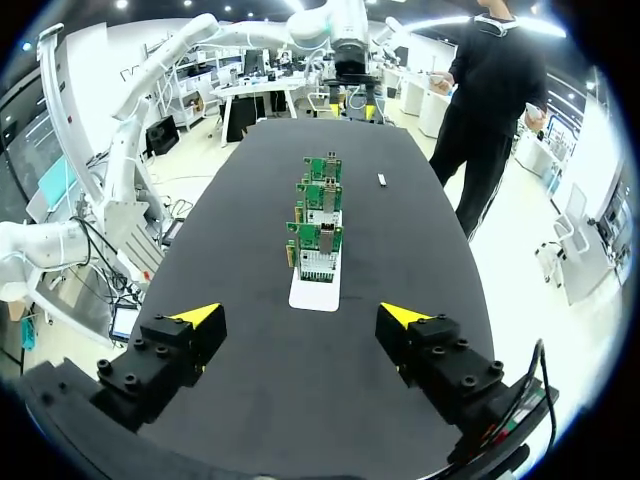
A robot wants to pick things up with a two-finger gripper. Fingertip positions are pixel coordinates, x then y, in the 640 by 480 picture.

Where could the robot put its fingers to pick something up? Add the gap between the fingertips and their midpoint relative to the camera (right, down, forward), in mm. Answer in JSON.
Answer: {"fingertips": [[282, 237], [347, 243]], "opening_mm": 78, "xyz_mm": [8, 8, 251]}

